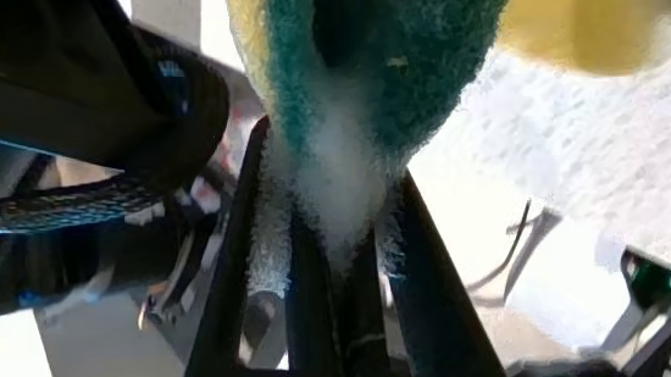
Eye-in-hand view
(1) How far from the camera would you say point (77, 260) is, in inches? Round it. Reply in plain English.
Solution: The z-distance from the camera to point (77, 260) is 21 inches.
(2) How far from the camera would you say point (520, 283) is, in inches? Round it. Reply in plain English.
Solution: The z-distance from the camera to point (520, 283) is 49 inches.
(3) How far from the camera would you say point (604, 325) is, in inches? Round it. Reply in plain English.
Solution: The z-distance from the camera to point (604, 325) is 46 inches.
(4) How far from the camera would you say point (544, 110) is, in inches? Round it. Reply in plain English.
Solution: The z-distance from the camera to point (544, 110) is 13 inches.
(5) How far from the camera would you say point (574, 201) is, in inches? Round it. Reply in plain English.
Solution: The z-distance from the camera to point (574, 201) is 13 inches.
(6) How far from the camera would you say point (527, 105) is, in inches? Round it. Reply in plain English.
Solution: The z-distance from the camera to point (527, 105) is 13 inches.
